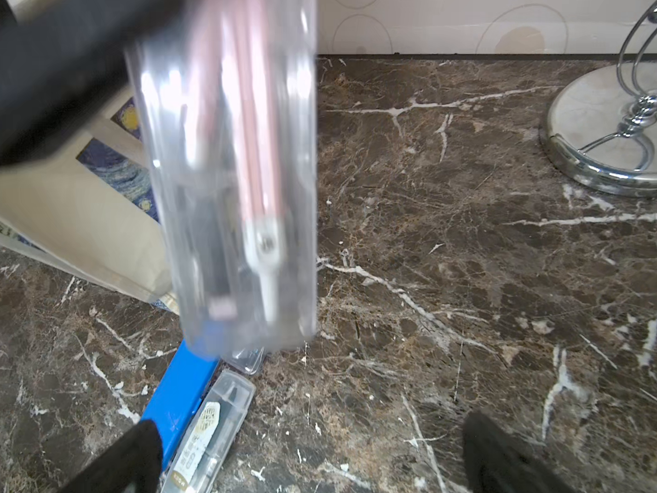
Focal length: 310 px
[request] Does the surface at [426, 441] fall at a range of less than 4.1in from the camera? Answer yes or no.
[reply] no
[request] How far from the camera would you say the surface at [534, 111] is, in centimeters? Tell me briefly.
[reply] The z-distance from the camera to the surface at [534, 111] is 37.2cm.
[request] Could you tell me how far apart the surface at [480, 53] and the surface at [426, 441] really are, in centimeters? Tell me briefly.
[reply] As the crow flies, the surface at [480, 53] to the surface at [426, 441] is 46.6cm.
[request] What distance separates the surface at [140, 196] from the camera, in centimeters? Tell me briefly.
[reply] Measured from the camera, the surface at [140, 196] is 26.3cm away.
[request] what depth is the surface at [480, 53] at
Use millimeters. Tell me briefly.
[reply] The estimated depth of the surface at [480, 53] from the camera is 455mm.
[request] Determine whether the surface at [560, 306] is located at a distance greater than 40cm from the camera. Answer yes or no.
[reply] no
